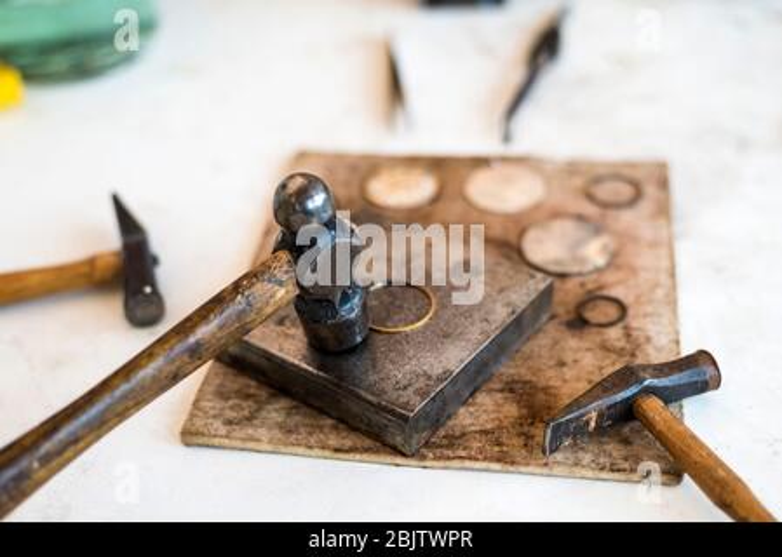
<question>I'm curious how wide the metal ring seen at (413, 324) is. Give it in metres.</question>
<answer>0.033 meters</answer>
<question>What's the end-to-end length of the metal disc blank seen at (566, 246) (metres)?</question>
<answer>0.046 meters</answer>
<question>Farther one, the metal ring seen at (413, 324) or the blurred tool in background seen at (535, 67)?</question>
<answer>the blurred tool in background</answer>
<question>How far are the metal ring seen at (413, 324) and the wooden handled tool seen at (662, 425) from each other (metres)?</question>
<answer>0.122 meters</answer>
